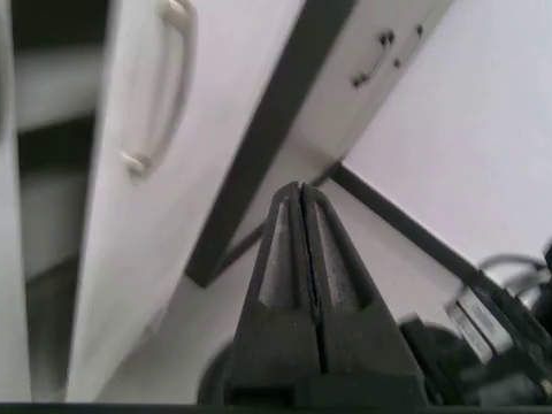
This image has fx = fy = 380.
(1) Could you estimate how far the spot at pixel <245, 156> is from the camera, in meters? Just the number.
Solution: 0.658
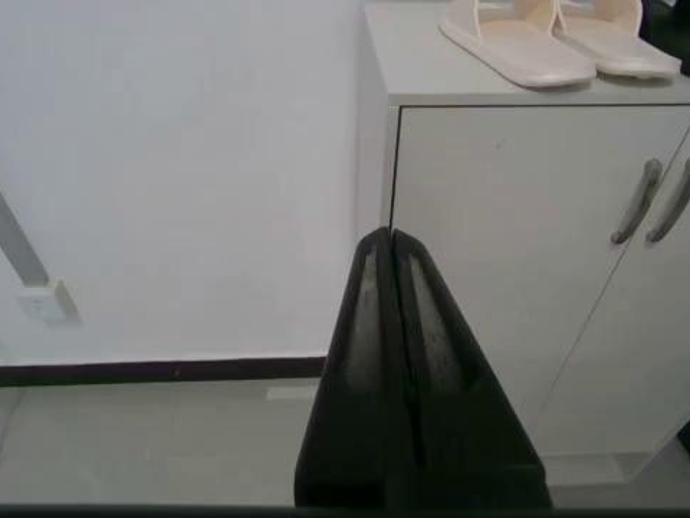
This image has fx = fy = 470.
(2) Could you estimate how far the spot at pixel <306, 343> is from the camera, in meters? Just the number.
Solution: 1.031
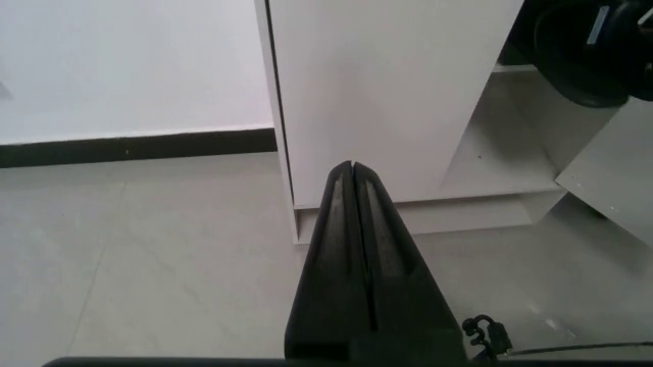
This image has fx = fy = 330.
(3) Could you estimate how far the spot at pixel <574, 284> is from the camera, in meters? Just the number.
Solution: 0.655
